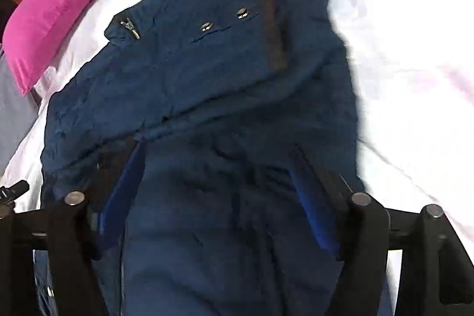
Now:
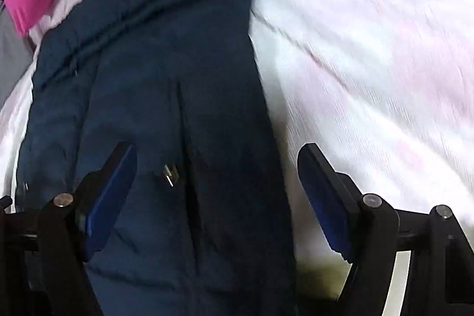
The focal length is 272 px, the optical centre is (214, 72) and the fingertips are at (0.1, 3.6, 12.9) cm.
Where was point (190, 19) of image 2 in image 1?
[271, 137]
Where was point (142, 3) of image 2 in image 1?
[194, 104]
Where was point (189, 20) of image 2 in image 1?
[269, 139]
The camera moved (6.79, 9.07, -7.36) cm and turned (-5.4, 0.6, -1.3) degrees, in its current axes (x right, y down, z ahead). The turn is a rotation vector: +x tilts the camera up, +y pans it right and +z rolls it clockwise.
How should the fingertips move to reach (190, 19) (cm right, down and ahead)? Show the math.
Same point in image 1: (271, 137)
Lens distortion: small
Without the rotation = (271, 137) rotated by (5.4, -0.6, 1.3) degrees = (266, 112)
Parallax in y = 112 - 19 = 93 px
Pixels from centre = 112 - 72 = 40 px
Depth = (focal length * move down - pixels from centre * move ahead) / parallax = (272 * 9.07 - 40 * (-7.36)) / 93 = (2467.04 - (-294.4)) / 93 = 2761.44 / 93 = 29.7 cm
Right of the camera = (x - centre x) * depth / focal length = (190 - 214) * 29.7 / 272 = -2.6 cm
Down from the camera = (y - centre y) * depth / focal length = (19 - 72) * 29.7 / 272 = -5.8 cm
From the fingertips = (right, down, depth) - fingertips = (-2.6, -5.8, 29.7) - (0.1, 3.6, 12.9) = (-2.7, -9.4, 16.8) cm
Is that point where the fingertips would close? no
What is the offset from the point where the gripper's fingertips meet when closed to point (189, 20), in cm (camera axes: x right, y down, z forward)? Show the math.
Same point in image 1: (269, 139)
Lens distortion: small
Without the rotation = (269, 139) rotated by (5.4, -0.6, 1.3) degrees = (264, 113)
Parallax in y = 113 - 20 = 93 px
Pixels from centre = 113 - 72 = 41 px
Depth = (focal length * move down - pixels from centre * move ahead) / parallax = (272 * 9.07 - 41 * (-7.36)) / 93 = (2467.04 - (-301.76)) / 93 = 2768.8 / 93 = 29.8 cm
Right of the camera = (x - centre x) * depth / focal length = (189 - 214) * 29.8 / 272 = -2.7 cm
Down from the camera = (y - centre y) * depth / focal length = (20 - 72) * 29.8 / 272 = -5.7 cm
From the fingertips = (right, down, depth) - fingertips = (-2.7, -5.7, 29.8) - (0.1, 3.6, 12.9) = (-2.8, -9.3, 16.9) cm
Is that point where the fingertips would close? no
